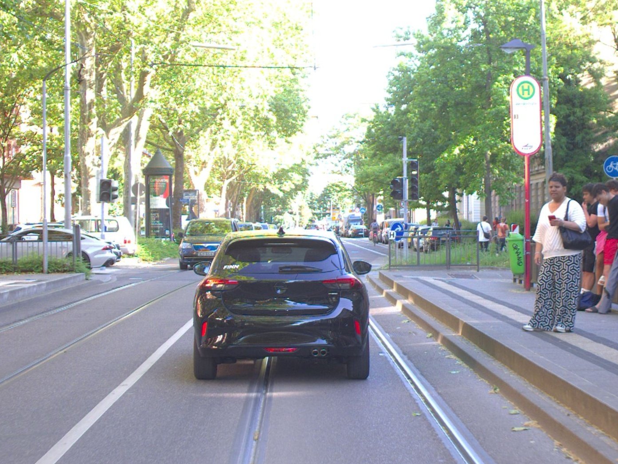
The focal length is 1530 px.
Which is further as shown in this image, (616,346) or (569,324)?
(569,324)

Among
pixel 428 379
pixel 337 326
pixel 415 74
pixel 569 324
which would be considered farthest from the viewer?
pixel 415 74

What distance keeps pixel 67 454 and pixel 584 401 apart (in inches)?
143

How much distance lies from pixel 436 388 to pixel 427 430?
103 inches

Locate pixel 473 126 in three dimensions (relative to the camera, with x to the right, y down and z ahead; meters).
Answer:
(6.99, -4.43, 64.82)

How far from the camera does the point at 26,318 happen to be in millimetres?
24210

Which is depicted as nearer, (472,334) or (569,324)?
(569,324)

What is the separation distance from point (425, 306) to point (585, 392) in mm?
13777

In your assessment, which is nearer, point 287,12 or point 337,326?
point 337,326

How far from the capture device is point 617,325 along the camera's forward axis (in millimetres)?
17767

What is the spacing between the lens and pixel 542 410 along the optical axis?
11.5 metres

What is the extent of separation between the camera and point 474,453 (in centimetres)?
1037

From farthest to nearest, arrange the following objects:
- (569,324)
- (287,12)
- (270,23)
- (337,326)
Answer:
(287,12)
(270,23)
(569,324)
(337,326)

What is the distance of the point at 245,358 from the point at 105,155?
48924mm

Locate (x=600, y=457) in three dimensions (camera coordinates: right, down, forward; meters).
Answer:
(1.76, 1.35, 9.18)

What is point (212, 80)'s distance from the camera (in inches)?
2289

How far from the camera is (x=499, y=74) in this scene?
2492 inches

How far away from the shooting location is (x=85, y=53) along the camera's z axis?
61538 mm

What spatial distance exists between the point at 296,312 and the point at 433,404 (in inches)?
65.5

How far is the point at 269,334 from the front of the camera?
13.7m

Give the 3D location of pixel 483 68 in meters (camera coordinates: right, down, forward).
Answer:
(7.38, -6.86, 64.53)

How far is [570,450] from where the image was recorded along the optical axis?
9999 mm

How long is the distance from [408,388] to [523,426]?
2918mm
